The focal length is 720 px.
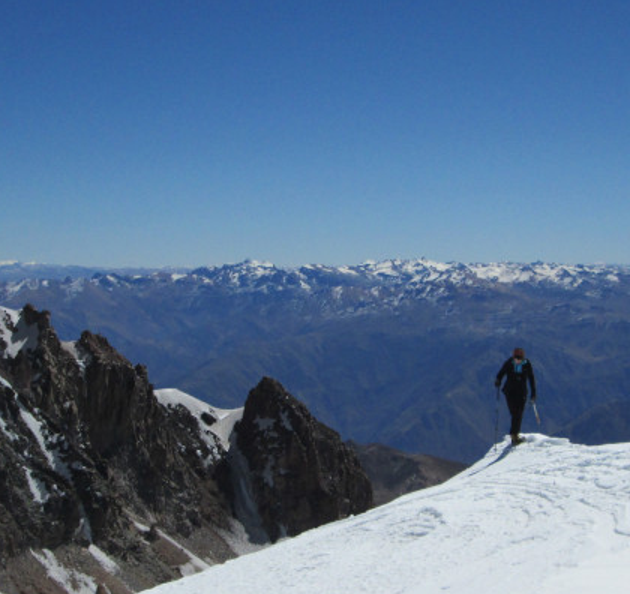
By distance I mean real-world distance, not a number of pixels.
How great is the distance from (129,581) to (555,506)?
5483 cm

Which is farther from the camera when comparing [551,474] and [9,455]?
[9,455]

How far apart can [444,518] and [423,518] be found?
0.62 metres

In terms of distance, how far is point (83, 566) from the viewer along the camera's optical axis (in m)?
59.1

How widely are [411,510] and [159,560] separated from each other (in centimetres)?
5775

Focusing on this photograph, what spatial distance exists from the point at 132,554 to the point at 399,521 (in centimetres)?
5493

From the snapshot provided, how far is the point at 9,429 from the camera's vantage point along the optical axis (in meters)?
58.3

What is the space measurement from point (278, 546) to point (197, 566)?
62.5m

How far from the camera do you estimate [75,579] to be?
186ft

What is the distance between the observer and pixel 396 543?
16.5 metres

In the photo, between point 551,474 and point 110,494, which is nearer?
point 551,474

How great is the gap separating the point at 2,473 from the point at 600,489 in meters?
49.3

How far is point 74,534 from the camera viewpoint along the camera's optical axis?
60627mm

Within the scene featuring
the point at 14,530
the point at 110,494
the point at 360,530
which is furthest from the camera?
the point at 110,494

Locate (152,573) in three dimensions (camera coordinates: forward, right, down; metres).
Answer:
(65.62, -15.43, 26.24)

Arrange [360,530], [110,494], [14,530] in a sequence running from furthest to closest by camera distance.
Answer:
1. [110,494]
2. [14,530]
3. [360,530]

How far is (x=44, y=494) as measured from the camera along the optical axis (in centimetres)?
5847

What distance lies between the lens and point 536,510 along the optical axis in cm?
1667

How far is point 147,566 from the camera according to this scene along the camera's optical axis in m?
66.3

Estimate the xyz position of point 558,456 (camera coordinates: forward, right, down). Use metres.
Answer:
(21.99, 7.49, 4.94)

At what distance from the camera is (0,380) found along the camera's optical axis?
59700 mm

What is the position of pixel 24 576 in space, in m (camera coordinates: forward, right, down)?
(51.65, -21.80, 21.00)
